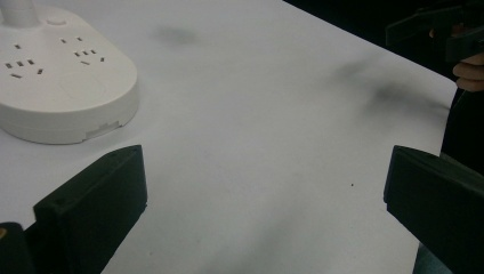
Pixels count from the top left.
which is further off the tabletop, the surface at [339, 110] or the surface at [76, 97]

The surface at [76, 97].

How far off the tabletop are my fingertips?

Roughly 7.5 centimetres.

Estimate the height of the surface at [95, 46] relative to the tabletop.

Roughly 3.3 centimetres.

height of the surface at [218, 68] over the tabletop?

Roughly 0.0 centimetres.

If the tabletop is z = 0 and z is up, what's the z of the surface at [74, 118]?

Roughly 2.8 centimetres.

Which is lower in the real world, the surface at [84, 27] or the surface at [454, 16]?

The surface at [84, 27].

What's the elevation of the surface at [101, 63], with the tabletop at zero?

Roughly 3.3 centimetres.

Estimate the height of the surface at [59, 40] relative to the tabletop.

Roughly 3.4 centimetres.

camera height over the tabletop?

Roughly 15.5 centimetres.

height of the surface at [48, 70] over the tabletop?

Roughly 3.4 centimetres.

